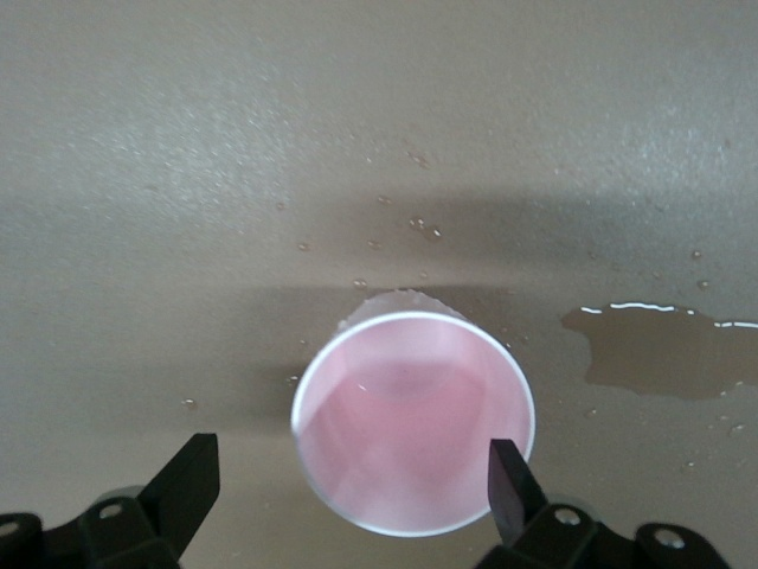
Where the pink cup is the reference, is the spill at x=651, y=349 right or left of it in the photo?
Right
If the spill were slid to the pink cup, which way would it move in the image, down or up?
Down
